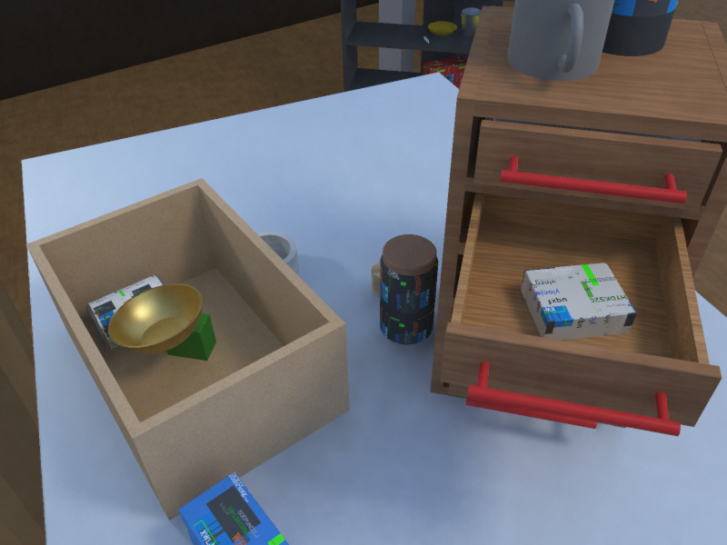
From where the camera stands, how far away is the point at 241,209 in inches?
47.57

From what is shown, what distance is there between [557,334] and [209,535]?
1.326ft

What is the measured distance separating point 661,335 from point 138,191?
99.4cm

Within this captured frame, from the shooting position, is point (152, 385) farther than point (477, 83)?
Yes

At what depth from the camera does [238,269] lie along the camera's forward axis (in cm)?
97.8

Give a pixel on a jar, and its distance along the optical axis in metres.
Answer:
(408,289), 0.872 metres

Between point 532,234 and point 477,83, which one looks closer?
point 477,83

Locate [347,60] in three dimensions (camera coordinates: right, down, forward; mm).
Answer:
(-57, -759, 2313)

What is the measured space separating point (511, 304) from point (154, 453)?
1.308 feet

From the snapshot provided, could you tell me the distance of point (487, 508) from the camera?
2.509 feet

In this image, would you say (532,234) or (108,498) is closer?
(532,234)

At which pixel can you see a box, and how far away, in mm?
(577, 302), 592 mm

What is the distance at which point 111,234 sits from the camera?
928 millimetres

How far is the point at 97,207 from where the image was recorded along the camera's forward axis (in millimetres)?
1219

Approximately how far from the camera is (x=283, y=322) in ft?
2.965

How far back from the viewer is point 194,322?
0.838 m

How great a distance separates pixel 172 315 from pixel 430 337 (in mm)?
374

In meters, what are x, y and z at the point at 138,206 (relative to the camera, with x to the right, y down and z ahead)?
(-0.324, -0.095, 0.933)

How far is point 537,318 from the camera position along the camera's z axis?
60.2cm
